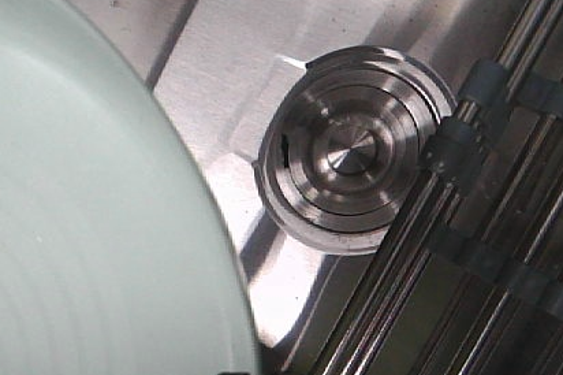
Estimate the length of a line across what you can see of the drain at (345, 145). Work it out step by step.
Physical span ≈ 13.3 cm
Edges: (296, 238), (395, 52)
Apparent span = √((395 − 296)² + (238 − 52)²) = 211 px
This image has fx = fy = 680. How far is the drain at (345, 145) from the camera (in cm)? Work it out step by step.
Depth = focal length × physical span / apparent span = 680 × 13.3 / 211 = 42.9 cm
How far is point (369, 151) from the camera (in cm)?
42.9
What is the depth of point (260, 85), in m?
0.46
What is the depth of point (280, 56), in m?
0.46
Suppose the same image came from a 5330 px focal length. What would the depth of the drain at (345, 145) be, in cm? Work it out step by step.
Depth = focal length × physical span / apparent span = 5330 × 13.3 / 211 = 336.0 cm
